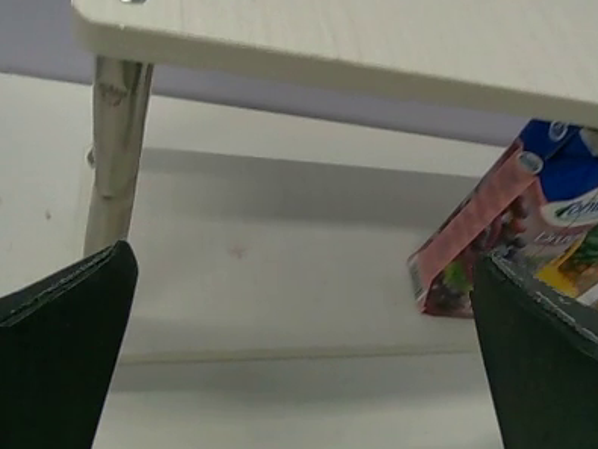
From where the picture was taken, the spot at x=214, y=186 is about 0.542 m away.
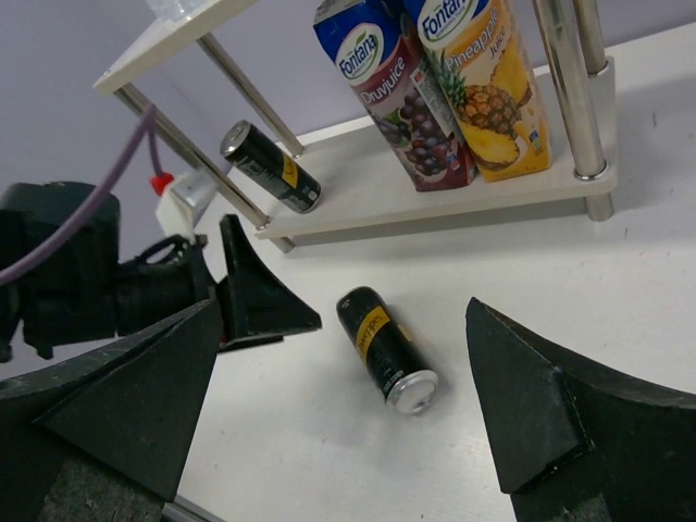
From where the picture was taken, the spot at x=431, y=203 is about 0.495 m away.
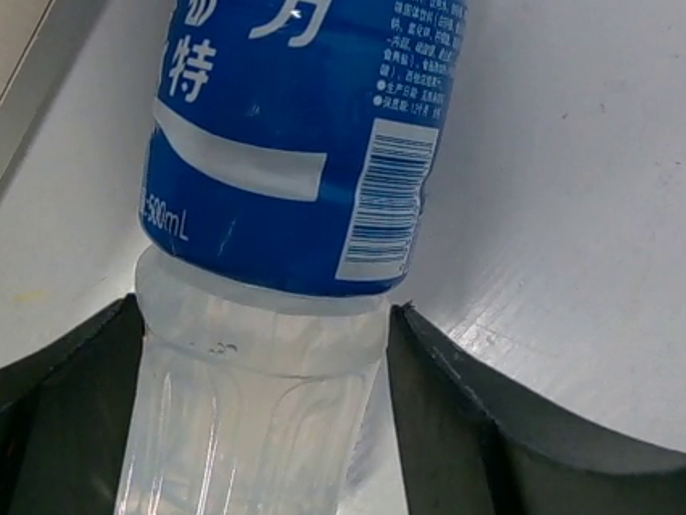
From where the picture was taken, the spot at x=42, y=395 is about 0.087 m away.
